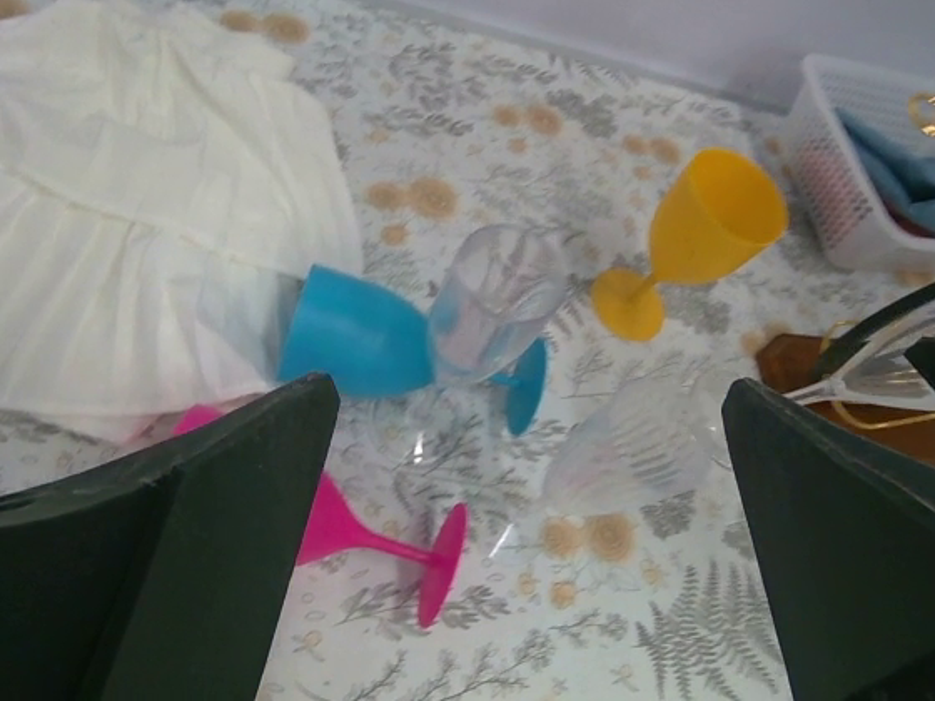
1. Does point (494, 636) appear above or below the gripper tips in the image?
below
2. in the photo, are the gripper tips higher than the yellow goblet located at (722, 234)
no
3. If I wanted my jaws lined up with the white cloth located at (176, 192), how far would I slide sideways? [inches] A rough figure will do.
left: 9 inches
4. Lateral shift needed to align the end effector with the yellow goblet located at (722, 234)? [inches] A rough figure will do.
right: 5 inches
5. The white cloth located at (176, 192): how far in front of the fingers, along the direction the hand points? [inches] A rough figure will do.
~10 inches
